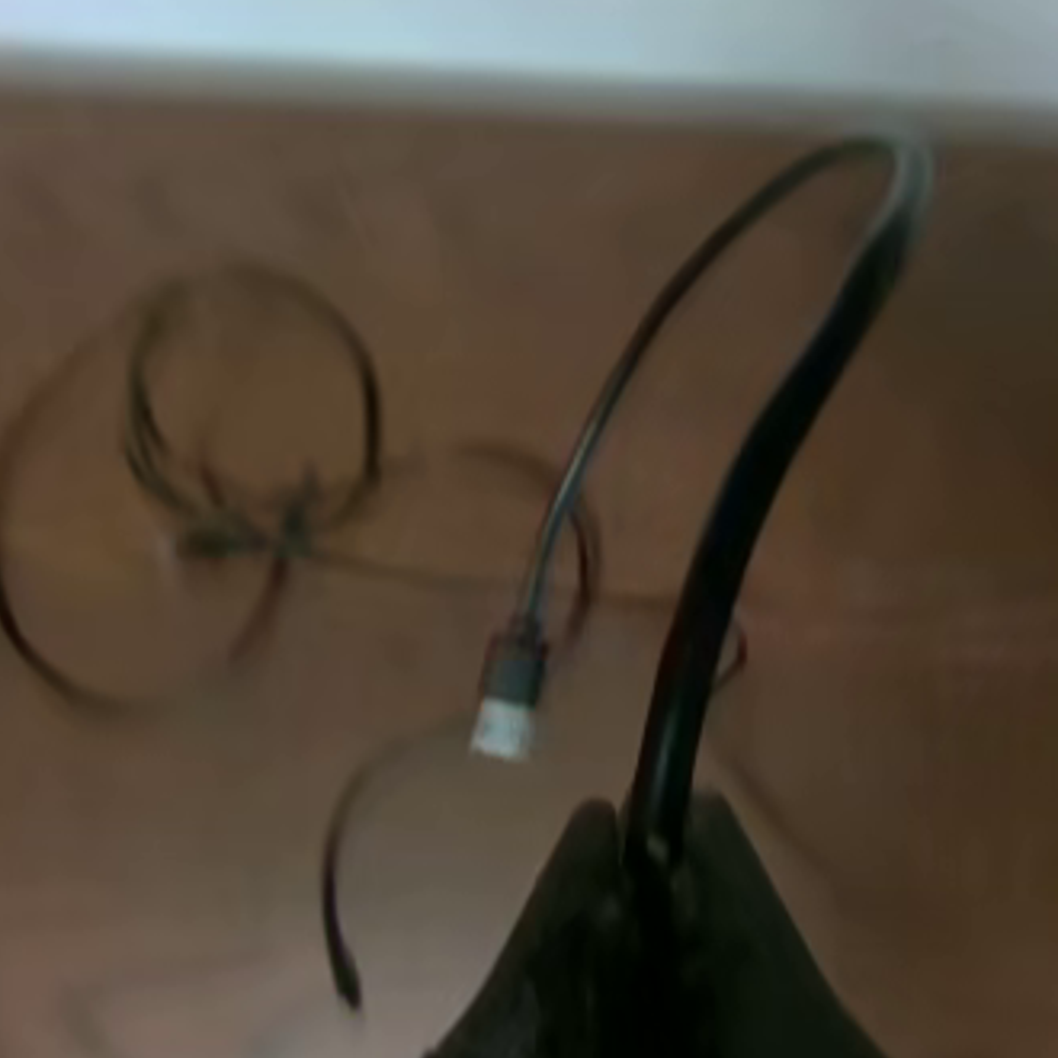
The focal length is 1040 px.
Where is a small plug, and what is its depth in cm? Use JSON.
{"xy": [514, 674], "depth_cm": 55.1}
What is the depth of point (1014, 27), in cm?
57.5
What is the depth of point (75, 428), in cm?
61.5
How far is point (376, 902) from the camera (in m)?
0.520
